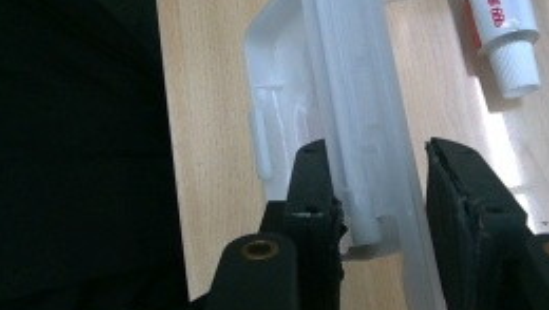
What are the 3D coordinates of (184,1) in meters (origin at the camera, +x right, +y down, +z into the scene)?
(-0.038, -0.067, 0.205)

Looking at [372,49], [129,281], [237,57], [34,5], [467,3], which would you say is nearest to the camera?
[372,49]

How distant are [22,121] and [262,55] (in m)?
0.133

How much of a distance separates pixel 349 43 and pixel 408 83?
0.100 metres

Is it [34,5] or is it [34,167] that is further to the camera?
[34,5]

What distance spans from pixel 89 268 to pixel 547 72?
8.02 inches

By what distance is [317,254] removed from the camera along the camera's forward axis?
0.074 m

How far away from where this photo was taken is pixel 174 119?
0.197 metres

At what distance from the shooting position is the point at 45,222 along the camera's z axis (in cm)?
20.8

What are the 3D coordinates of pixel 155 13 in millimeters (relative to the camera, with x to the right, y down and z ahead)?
(-76, -92, 310)

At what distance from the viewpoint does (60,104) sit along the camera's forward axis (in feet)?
0.741

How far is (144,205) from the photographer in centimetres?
23.2

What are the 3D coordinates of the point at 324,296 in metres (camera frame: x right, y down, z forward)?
(0.008, 0.024, 0.077)

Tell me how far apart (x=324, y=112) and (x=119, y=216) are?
166 mm

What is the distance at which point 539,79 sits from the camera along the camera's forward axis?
0.160 metres

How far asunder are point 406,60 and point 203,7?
0.295 ft

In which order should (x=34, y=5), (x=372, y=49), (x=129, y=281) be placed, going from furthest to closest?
(x=34, y=5) → (x=129, y=281) → (x=372, y=49)

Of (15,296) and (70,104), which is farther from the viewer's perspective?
(70,104)

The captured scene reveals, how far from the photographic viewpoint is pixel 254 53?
0.453 ft

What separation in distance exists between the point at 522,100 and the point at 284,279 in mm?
139

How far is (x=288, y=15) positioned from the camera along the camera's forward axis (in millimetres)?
123

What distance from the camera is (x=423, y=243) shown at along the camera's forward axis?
0.064 m

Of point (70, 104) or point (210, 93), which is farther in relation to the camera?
point (70, 104)
